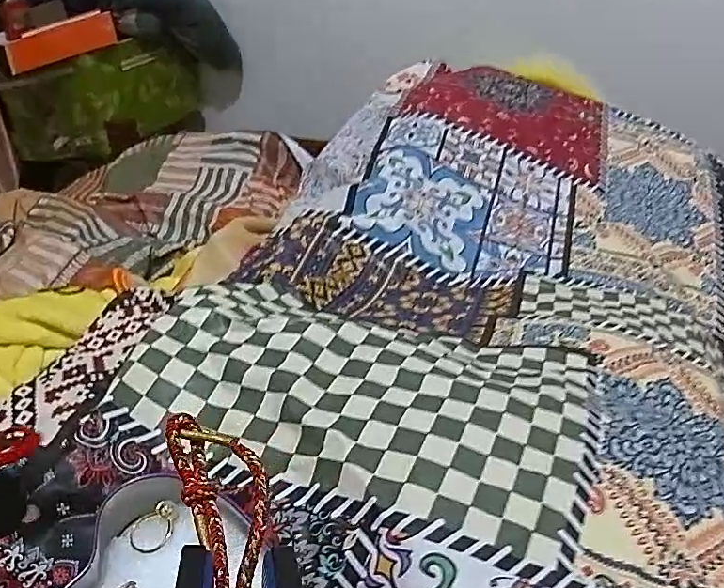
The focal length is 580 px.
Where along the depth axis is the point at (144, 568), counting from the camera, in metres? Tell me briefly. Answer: Seen from the camera, the point at (144, 568) lies at a depth of 0.196 metres.
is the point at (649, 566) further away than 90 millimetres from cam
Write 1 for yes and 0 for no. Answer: 1
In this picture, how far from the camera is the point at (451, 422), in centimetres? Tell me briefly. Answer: The point at (451, 422) sits 26.5 centimetres from the camera.
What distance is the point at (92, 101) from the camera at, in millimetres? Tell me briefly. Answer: In this image, the depth of the point at (92, 101) is roughly 1323 millimetres.
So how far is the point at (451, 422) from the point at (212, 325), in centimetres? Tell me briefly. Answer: Measured point to point, the point at (451, 422) and the point at (212, 325) are 14.9 centimetres apart.
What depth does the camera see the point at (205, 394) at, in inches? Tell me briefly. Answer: Seen from the camera, the point at (205, 394) lies at a depth of 11.6 inches.
